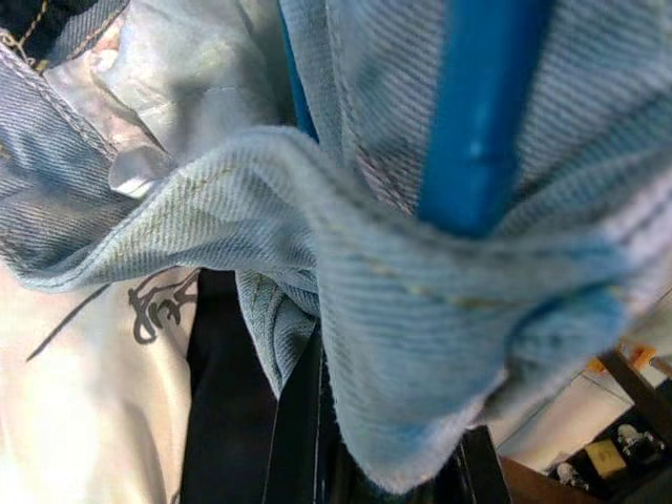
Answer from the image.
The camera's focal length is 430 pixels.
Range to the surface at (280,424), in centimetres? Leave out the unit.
6.9
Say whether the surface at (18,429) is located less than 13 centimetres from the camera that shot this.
No.
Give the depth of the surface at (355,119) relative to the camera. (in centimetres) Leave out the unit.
6.3
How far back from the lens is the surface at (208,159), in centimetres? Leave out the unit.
6.2
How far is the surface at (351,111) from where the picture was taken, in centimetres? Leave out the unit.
6.3
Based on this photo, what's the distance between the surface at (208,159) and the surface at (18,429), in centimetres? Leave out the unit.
30.0
